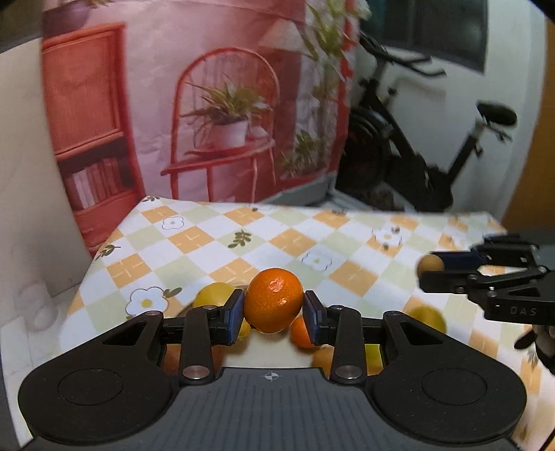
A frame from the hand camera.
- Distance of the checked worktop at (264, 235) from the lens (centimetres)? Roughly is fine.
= 41
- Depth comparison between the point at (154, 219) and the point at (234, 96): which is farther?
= point at (234, 96)
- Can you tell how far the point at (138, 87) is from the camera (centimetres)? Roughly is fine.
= 50
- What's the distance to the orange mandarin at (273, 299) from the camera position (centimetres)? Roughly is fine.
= 14
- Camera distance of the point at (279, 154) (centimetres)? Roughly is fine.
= 100
